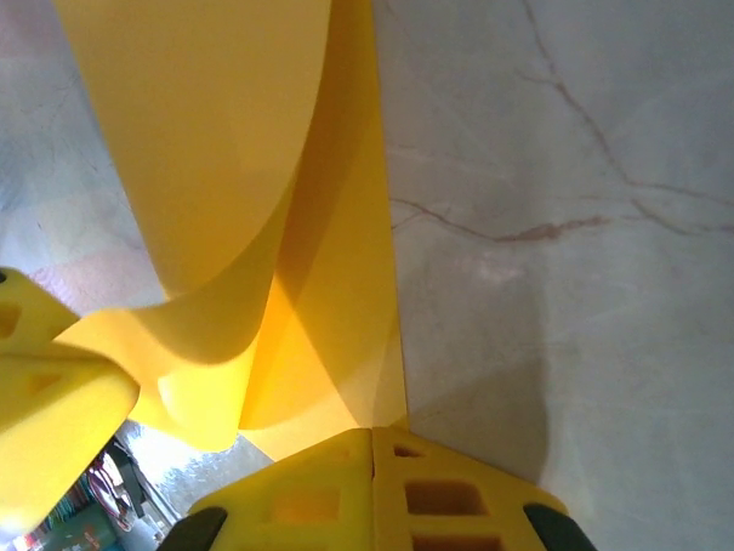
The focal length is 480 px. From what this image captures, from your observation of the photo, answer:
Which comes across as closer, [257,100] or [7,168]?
[257,100]

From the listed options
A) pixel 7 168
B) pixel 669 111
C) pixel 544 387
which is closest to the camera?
pixel 669 111

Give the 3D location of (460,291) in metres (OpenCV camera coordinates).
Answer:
(0.013, 0.002, 0.064)

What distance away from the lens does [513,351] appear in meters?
0.06

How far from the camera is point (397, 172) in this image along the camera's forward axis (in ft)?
0.21

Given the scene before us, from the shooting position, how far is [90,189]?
16.5 cm

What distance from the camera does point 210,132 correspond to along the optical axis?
91 millimetres

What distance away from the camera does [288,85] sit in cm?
7.1

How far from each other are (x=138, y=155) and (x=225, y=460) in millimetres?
114

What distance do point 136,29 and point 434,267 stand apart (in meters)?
0.08

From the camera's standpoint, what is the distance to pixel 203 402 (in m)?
0.12

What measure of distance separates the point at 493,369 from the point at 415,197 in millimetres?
26

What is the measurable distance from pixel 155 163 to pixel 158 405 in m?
0.06

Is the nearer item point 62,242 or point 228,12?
point 228,12

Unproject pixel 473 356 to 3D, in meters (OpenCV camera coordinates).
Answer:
(0.015, 0.011, 0.067)

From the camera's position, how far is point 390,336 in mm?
78

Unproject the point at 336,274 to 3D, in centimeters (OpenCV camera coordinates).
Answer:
(-0.5, 0.0, 8.2)

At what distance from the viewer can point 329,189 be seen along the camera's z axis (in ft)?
0.24

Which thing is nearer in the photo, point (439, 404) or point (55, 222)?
point (439, 404)

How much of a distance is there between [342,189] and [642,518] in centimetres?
5.8

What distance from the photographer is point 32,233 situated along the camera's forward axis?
0.921 feet

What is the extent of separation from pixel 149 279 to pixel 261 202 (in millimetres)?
87

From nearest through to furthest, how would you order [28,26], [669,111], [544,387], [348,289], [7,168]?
[669,111], [544,387], [348,289], [28,26], [7,168]
